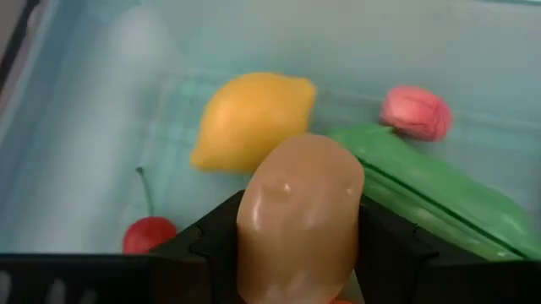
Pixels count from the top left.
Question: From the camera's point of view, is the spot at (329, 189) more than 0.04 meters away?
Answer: Yes

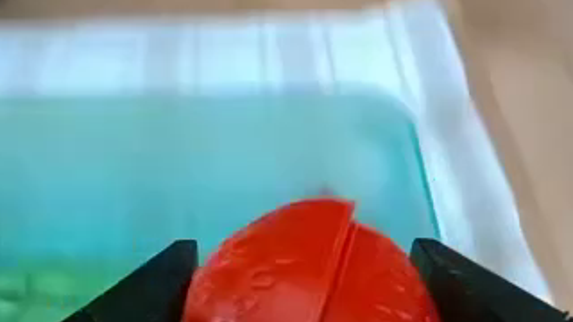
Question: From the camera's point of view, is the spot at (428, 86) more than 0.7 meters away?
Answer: No

